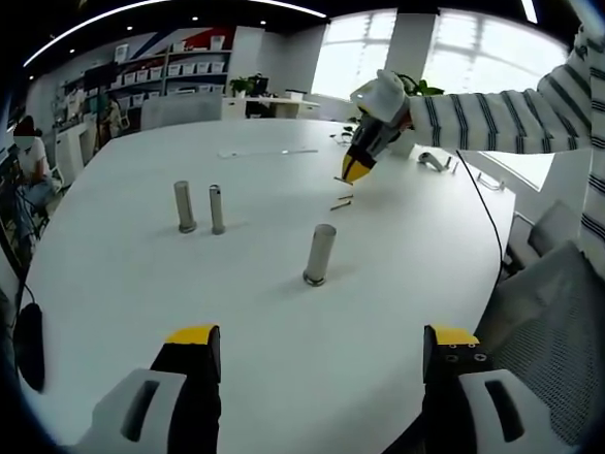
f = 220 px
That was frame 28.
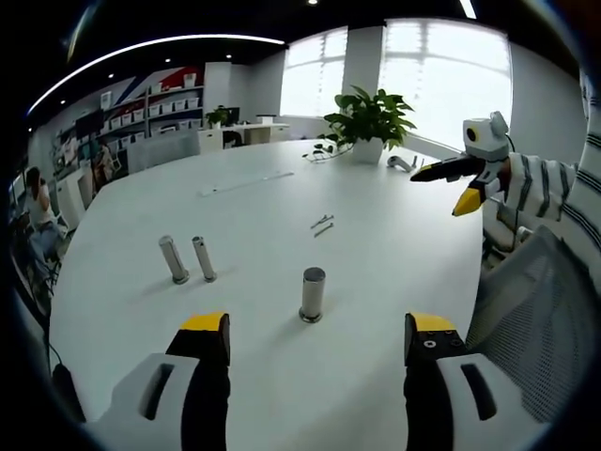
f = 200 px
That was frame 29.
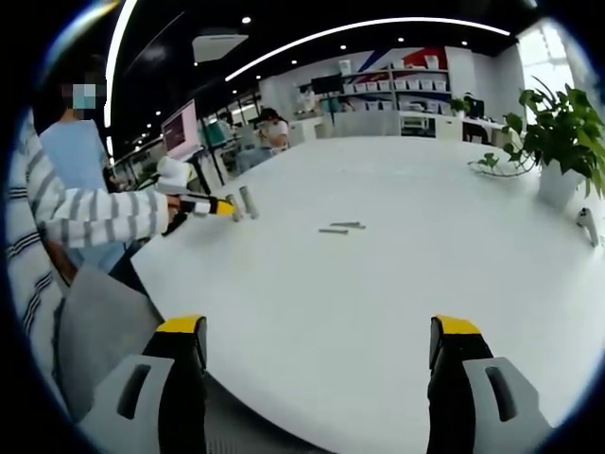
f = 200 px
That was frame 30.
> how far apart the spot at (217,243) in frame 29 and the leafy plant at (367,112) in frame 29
780 mm
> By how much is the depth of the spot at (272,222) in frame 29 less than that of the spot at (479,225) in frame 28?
69 mm
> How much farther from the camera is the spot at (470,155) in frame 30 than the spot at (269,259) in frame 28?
323 mm
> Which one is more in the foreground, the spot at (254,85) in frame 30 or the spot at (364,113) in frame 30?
The spot at (364,113) in frame 30
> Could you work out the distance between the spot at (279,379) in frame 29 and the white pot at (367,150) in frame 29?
850 mm
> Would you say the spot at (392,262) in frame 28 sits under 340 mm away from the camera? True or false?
True
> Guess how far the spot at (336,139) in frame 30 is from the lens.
1083 mm
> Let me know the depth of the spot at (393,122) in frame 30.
936 mm
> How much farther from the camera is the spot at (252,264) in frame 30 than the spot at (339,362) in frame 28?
158 mm
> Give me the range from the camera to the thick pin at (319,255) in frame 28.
203 mm
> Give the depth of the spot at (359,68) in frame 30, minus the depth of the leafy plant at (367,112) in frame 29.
3119 mm
